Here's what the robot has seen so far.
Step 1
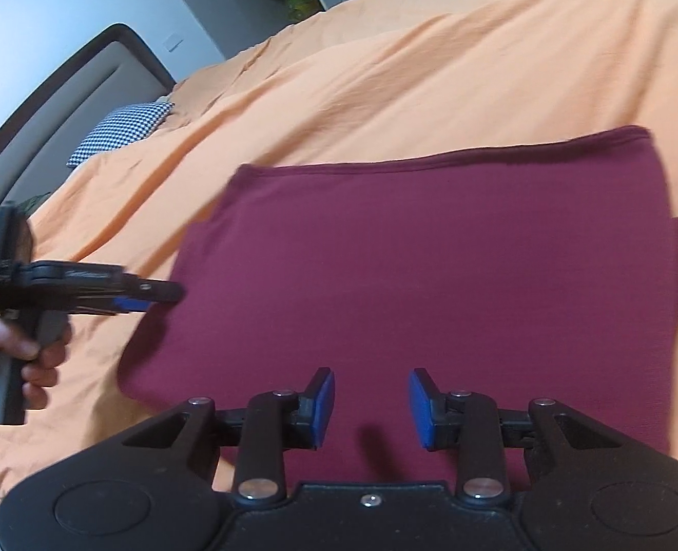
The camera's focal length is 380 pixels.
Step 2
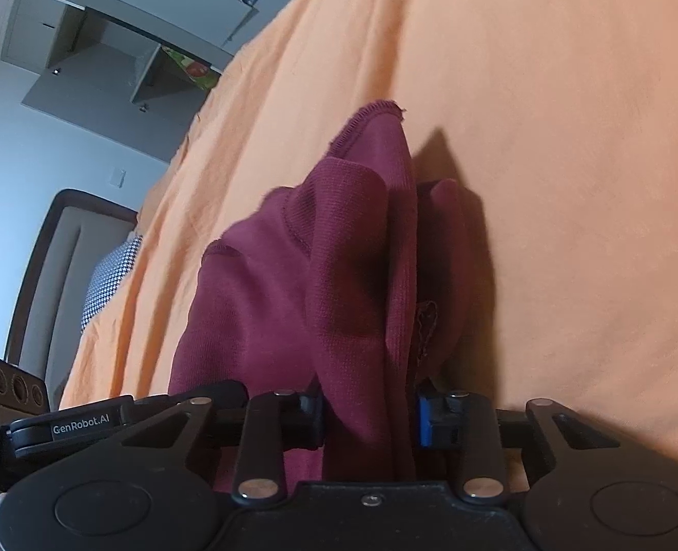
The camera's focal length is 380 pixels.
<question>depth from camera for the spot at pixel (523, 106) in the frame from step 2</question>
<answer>169 millimetres.</answer>
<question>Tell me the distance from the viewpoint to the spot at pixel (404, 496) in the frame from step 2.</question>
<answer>It's roughly 54 millimetres from the lens.</answer>
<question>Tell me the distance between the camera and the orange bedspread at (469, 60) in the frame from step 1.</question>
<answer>393 millimetres from the camera.</answer>
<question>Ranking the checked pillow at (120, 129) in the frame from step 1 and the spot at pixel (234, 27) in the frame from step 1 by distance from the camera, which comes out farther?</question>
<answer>The spot at pixel (234, 27) in the frame from step 1 is the farther one.</answer>
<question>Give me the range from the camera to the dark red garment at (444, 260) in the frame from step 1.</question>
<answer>It's about 247 millimetres away.</answer>
